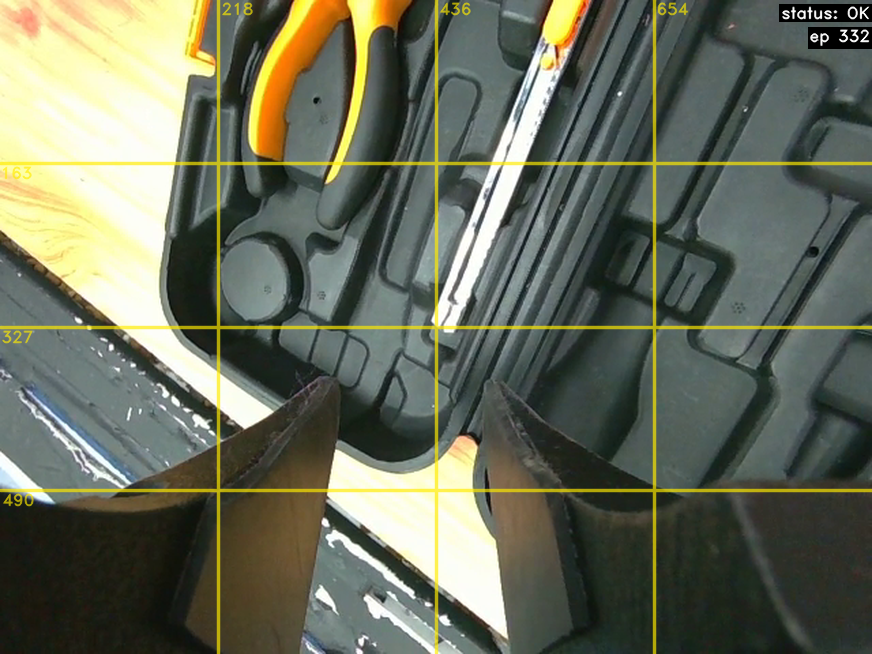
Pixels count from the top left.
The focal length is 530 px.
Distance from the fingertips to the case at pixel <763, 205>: 11.0cm.
